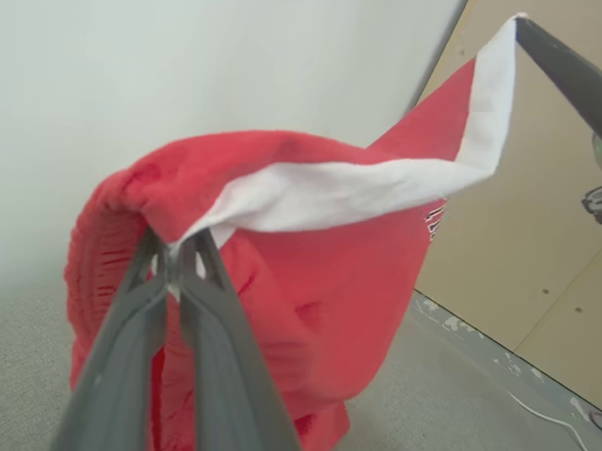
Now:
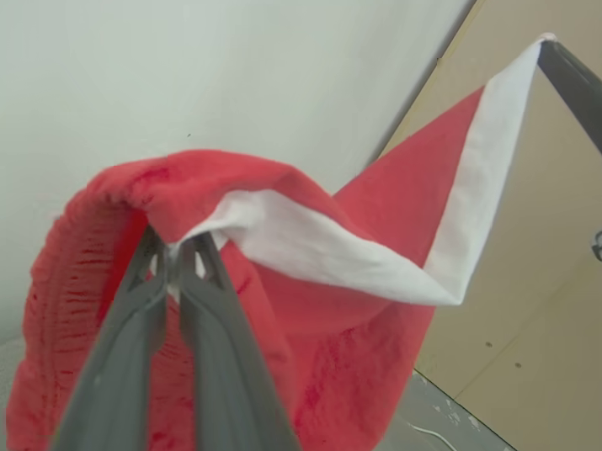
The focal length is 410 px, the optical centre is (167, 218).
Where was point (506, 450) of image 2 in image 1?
[573, 399]
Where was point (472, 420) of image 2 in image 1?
[535, 372]
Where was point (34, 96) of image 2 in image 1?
[66, 63]
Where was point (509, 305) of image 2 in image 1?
[564, 247]
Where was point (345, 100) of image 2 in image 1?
[368, 53]
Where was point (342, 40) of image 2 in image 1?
out of view
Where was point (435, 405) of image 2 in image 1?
[493, 358]
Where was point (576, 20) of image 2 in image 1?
out of view
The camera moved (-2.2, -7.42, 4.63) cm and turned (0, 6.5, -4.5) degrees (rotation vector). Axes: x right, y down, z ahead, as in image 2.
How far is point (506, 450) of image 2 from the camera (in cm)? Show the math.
Match in image 1: (573, 399)
Lens distortion: too large to triangulate
Depth: about 94.7 cm
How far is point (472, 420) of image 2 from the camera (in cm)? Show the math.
Match in image 1: (535, 372)
Lens distortion: too large to triangulate
Depth: about 101.5 cm
